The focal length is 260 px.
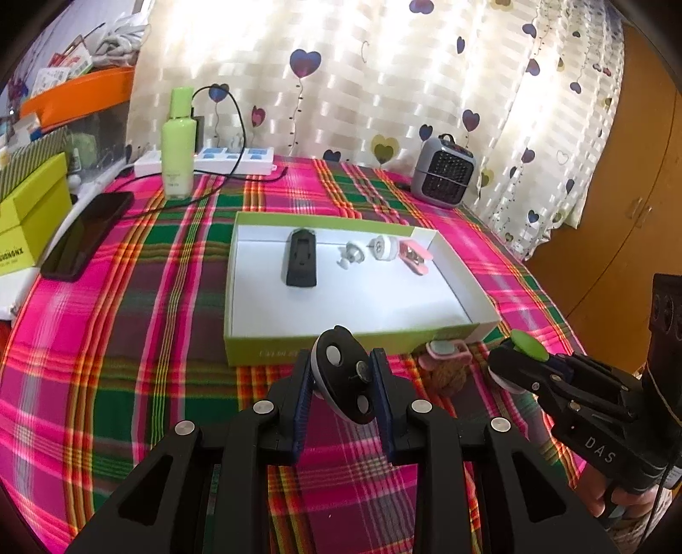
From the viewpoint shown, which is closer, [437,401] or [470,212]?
[437,401]

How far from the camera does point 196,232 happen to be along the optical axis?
0.829ft

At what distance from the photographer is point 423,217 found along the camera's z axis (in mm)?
425

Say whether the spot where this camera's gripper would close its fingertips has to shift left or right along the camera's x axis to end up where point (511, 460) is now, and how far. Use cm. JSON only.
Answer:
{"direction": "right", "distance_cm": 4.6}

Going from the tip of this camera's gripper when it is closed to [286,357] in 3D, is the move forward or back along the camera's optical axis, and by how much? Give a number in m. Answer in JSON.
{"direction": "forward", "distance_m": 0.039}

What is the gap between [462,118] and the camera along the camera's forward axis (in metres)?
0.559

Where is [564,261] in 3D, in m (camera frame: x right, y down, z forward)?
(0.911, -0.117, 0.779)

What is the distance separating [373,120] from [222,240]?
0.476 metres

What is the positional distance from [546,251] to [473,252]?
798 mm

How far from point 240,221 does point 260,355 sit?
0.475 ft

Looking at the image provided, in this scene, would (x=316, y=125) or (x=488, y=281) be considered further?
(x=316, y=125)

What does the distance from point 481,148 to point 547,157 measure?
35.6 centimetres

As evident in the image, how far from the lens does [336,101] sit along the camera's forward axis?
1.480 feet

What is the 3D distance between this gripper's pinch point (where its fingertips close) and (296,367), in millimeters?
34

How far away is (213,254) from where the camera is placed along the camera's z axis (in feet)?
0.770

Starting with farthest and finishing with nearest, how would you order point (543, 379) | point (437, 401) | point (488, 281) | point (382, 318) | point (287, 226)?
point (488, 281) → point (287, 226) → point (382, 318) → point (437, 401) → point (543, 379)

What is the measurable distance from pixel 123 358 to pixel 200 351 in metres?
0.065

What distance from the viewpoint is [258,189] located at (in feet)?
1.149

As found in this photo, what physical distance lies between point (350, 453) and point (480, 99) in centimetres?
79.1

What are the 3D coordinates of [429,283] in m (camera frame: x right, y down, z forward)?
(0.101, -0.007, 0.288)

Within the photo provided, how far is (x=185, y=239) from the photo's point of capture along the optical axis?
241mm

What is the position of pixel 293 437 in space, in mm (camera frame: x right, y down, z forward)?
(-14, 45, 69)

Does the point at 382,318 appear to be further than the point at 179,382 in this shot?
Yes

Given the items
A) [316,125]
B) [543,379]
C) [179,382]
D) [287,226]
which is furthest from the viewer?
[316,125]

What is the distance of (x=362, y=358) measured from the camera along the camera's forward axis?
0.392 feet

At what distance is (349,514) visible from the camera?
114 millimetres

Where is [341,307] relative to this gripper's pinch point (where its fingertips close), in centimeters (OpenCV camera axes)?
(0.1, -2.0, 10.1)
